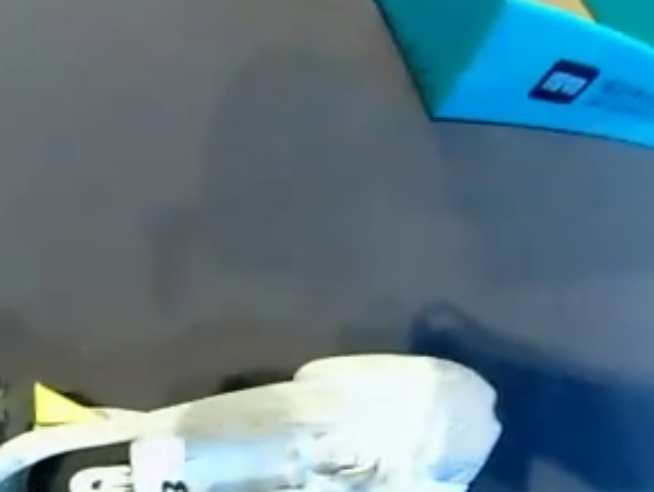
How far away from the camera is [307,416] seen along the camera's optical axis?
0.198 metres

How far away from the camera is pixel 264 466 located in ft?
0.595

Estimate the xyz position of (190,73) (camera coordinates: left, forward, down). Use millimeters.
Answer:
(101, 352, -141)

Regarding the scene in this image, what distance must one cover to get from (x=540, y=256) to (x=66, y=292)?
0.356 meters

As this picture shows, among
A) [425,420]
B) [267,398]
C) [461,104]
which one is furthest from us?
[461,104]

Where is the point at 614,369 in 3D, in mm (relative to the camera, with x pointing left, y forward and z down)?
(-257, 351, 89)

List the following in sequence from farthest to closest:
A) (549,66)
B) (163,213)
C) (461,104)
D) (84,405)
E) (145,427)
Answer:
(461,104)
(549,66)
(163,213)
(84,405)
(145,427)

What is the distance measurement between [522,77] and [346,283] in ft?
0.717

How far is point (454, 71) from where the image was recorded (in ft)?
1.110

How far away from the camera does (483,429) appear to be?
9.45 inches

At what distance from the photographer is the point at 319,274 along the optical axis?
0.313 meters

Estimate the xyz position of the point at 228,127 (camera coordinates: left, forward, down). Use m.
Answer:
(0.069, 0.340, -0.089)

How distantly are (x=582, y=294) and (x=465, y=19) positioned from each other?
0.767 feet

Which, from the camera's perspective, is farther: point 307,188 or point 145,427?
point 307,188

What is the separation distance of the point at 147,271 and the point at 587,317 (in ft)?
1.141

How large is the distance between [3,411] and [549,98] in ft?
1.496

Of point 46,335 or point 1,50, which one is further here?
point 1,50

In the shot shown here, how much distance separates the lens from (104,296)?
27.4 cm

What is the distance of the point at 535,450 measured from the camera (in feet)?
1.009

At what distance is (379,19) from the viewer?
1.392 ft

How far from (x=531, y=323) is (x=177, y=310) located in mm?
260

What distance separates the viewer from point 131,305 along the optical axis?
27.7 cm

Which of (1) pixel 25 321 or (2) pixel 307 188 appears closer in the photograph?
(1) pixel 25 321
